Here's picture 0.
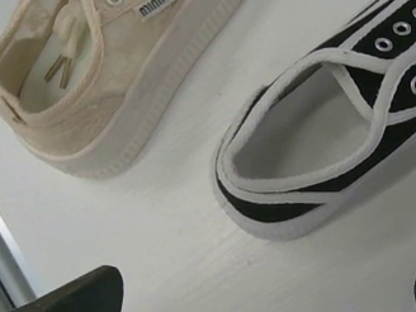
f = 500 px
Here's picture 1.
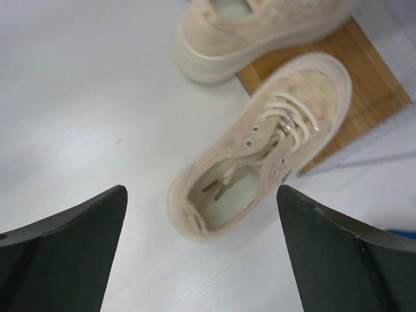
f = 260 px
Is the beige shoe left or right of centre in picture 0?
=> left
